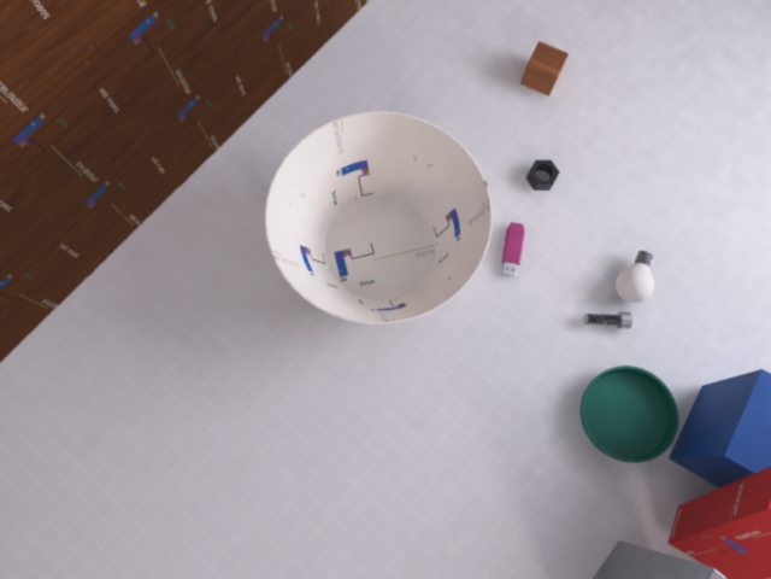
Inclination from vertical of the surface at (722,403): 0 deg
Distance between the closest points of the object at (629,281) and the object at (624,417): 6 centimetres
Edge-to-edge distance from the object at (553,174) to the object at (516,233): 4 centimetres
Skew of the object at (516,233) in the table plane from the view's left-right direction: 79 deg
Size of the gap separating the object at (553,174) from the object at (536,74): 8 centimetres
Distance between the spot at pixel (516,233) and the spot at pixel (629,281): 11 centimetres
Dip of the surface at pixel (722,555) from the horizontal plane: 72 deg
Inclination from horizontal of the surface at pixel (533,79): 90 deg
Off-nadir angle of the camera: 16 deg
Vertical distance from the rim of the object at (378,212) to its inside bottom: 8 centimetres
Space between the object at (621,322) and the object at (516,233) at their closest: 7 centimetres
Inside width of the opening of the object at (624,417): 8 centimetres
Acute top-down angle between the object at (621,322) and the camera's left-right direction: 2 deg
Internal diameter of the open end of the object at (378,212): 18 centimetres
